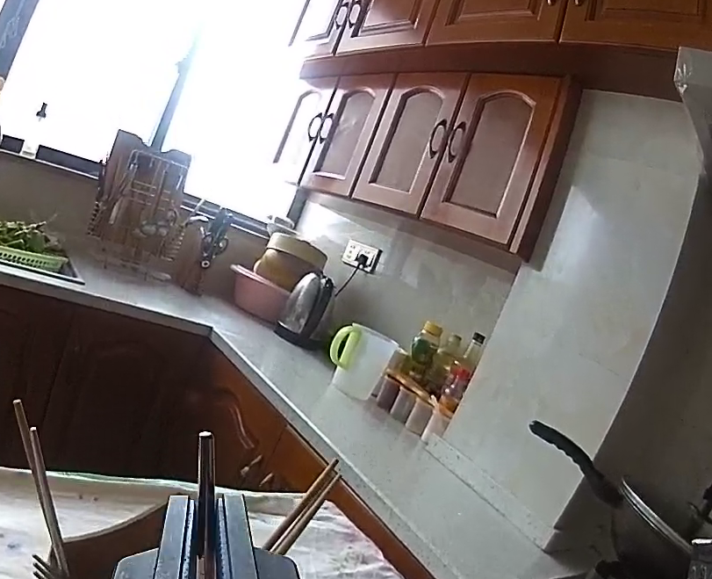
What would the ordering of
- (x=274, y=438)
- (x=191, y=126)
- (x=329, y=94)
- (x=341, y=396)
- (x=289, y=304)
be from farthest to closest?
(x=191, y=126)
(x=329, y=94)
(x=289, y=304)
(x=341, y=396)
(x=274, y=438)

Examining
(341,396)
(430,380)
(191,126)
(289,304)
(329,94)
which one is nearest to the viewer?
(341,396)

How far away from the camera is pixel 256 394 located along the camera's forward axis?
115.8 cm

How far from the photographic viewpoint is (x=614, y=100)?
1050 mm

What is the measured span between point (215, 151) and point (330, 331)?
0.85 m

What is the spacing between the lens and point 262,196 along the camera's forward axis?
222.1cm

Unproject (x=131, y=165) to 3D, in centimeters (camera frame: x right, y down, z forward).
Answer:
(-66.9, -40.1, 154.6)

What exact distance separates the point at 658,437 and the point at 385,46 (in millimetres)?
1186

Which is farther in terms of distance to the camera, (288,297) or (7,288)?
(288,297)

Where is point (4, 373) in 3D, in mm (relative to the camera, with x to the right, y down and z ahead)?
(-854, 192, 1117)

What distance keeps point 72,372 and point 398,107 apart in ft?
3.82

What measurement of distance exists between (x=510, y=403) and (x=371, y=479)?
0.38 m

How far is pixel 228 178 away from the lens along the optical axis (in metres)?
2.12

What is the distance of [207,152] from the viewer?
204.9 centimetres

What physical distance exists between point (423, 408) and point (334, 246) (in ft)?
3.16

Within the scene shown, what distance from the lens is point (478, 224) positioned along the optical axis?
1200 millimetres

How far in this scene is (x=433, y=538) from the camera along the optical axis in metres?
0.74

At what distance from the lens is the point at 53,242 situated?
1.35 metres

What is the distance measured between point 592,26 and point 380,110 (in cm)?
77.5

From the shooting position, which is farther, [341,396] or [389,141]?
[389,141]

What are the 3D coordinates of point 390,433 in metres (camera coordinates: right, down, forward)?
(0.082, 0.310, 1.167)

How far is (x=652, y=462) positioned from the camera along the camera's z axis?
1017mm
